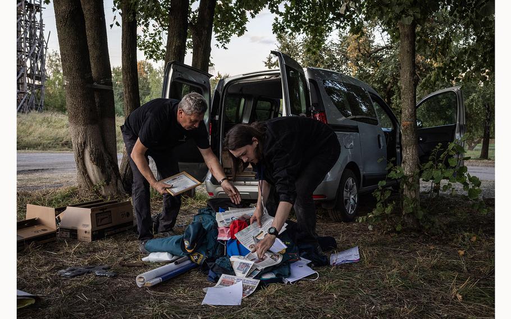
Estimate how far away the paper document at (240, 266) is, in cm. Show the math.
Endpoints: (230, 262), (254, 262)
Physical span ≈ 18.8 cm
Span in pixels = 254 - 230 = 24 px
Focal length ≈ 380 px
Depth = focal length * physical span / span in pixels = 380 * 18.8 / 24 = 297.7 cm
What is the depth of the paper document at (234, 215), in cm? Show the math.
Endpoints: (215, 220), (255, 210)
Physical span ≈ 35.9 cm
Span in pixels = sqrt((255 - 215)^2 + (220 - 210)^2) = 41 px
Depth = focal length * physical span / span in pixels = 380 * 35.9 / 41 = 332.7 cm
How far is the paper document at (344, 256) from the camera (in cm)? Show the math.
Endpoints: (329, 258), (359, 253)
Physical span ≈ 28.4 cm
Span in pixels = sqrt((359 - 329)^2 + (258 - 253)^2) = 30 px
Depth = focal length * physical span / span in pixels = 380 * 28.4 / 30 = 359.7 cm
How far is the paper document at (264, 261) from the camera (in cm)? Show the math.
Endpoints: (244, 258), (282, 256)
Physical span ≈ 30.1 cm
Span in pixels = sqrt((282 - 244)^2 + (258 - 256)^2) = 38 px
Depth = focal length * physical span / span in pixels = 380 * 30.1 / 38 = 301.0 cm
